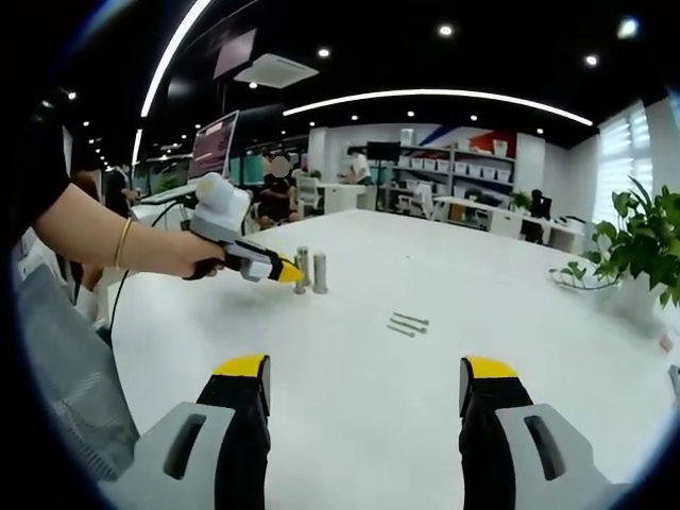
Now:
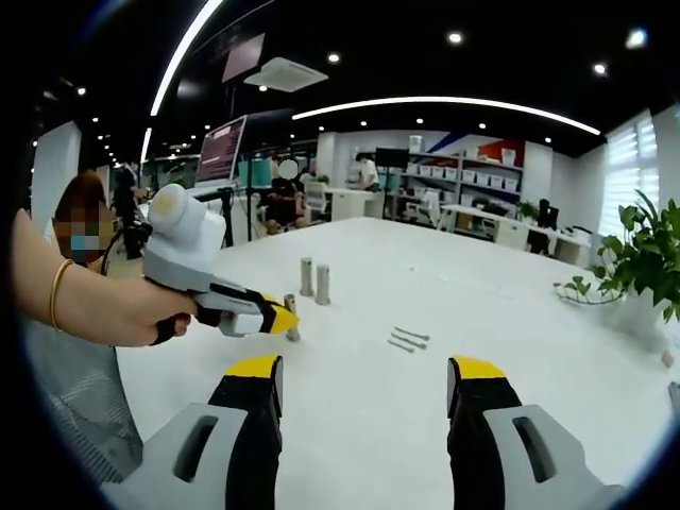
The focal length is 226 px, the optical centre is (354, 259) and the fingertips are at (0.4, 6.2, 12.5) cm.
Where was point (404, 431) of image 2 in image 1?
[407, 417]
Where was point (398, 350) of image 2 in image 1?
[398, 335]
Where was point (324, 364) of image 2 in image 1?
[323, 350]
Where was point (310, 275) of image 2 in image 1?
[307, 264]
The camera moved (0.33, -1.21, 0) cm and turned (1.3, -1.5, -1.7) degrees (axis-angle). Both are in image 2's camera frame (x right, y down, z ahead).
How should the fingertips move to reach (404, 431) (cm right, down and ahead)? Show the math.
Match in image 1: (407, 417)
Lens distortion: too large to triangulate
Depth by eye ~ 15.5 cm
Right of the camera ~ 4.5 cm
Down from the camera ~ 15.4 cm
From the fingertips = (right, down, depth) - fingertips = (4.5, 15.4, 15.5) - (0.4, 6.2, 12.5) = (4.1, 9.2, 3.0) cm
Would the fingertips close on that exact spot? no
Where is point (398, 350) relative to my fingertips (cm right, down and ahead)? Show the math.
Match in image 1: (398, 335)
Lens distortion: small
Without the rotation = (398, 335) rotated by (-1.3, 1.5, 1.7) degrees = (402, 343)
Parallax in y = 343 - 350 = -7 px, too small to triangulate
Depth by eye ~ 26.6 cm
Right of the camera ~ 5.6 cm
Down from the camera ~ 11.5 cm
From the fingertips = (right, down, depth) - fingertips = (5.6, 11.5, 26.6) - (0.4, 6.2, 12.5) = (5.2, 5.3, 14.1) cm
Would the fingertips close on that exact spot? no
